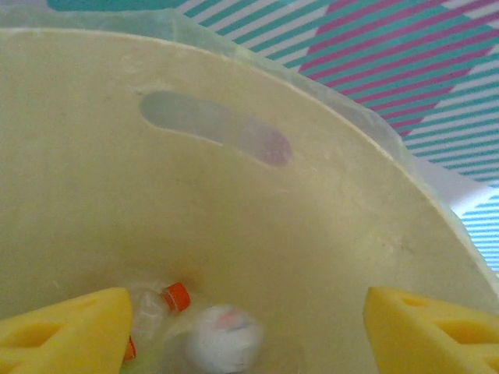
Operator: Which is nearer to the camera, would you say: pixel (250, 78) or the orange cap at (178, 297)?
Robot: pixel (250, 78)
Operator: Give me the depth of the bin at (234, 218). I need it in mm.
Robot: I'd estimate 223mm.
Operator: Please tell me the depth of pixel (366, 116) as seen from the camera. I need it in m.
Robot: Around 0.207m.
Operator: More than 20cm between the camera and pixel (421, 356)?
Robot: no
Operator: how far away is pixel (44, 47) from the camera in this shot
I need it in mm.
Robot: That's 128mm.
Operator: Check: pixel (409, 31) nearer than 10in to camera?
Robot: yes
